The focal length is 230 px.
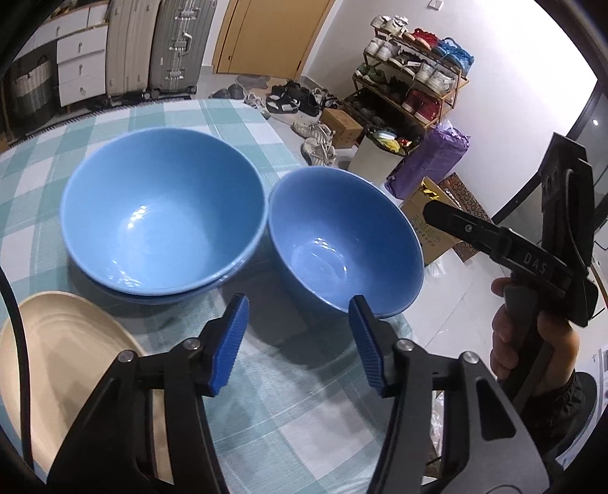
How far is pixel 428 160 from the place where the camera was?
51.62 inches

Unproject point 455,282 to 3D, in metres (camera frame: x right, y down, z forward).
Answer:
(1.094, 0.310, 1.329)

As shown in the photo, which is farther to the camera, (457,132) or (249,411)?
(457,132)

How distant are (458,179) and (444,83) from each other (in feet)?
2.436

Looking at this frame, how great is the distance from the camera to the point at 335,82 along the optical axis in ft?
6.934

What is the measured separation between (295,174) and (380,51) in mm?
1775

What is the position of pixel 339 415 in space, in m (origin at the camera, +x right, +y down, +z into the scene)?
(0.048, 0.205, 0.209)

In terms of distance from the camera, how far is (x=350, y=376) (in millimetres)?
243

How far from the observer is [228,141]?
1.338 feet

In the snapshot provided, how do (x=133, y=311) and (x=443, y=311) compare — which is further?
(x=443, y=311)

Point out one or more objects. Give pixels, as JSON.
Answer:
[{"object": "cream plate", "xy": [56, 350]}]

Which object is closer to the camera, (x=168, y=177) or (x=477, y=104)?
(x=168, y=177)

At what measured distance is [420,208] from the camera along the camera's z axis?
112.2 centimetres

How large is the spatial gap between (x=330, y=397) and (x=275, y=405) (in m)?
0.064

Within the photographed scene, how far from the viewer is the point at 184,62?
1.210m

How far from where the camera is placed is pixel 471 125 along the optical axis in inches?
49.67

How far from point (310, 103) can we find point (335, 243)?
1.917 m

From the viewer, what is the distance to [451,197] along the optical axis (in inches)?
56.46
